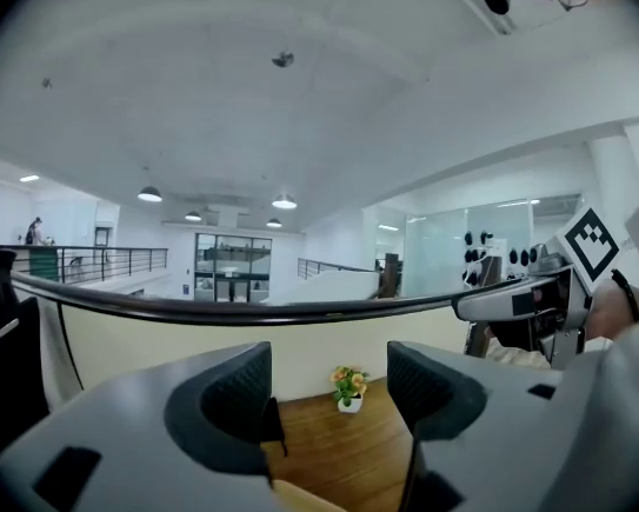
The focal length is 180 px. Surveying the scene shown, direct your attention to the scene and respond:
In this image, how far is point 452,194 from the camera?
309.3cm

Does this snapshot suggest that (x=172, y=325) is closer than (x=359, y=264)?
Yes

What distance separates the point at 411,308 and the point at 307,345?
0.429 meters

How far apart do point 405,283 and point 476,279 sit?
157.2 centimetres

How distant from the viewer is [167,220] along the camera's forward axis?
5.068 meters

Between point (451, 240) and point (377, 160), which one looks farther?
point (451, 240)

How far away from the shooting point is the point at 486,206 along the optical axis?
8.099ft

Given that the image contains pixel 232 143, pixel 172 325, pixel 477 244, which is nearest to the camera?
pixel 172 325

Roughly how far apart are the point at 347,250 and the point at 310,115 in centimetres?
278.0

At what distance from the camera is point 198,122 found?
2.380 m

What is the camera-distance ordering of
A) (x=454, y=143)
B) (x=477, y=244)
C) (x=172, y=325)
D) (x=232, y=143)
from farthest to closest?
(x=232, y=143)
(x=477, y=244)
(x=454, y=143)
(x=172, y=325)

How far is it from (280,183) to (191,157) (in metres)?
2.395

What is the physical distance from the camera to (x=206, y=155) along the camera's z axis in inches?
134.00

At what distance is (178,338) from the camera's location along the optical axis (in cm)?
37.0

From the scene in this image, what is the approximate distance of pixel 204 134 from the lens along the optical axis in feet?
8.915

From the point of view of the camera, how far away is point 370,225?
351.3cm

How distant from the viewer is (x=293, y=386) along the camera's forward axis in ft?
1.539

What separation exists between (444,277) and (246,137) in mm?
4903

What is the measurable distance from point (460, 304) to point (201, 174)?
19.061 ft

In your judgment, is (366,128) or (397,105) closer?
(397,105)

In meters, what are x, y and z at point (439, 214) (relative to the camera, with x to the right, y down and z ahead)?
(2.704, -0.944, 3.485)

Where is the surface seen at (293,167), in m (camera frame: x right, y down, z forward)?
(-0.659, -2.203, 4.169)

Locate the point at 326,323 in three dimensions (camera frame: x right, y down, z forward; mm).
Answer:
(20, 199, 506)
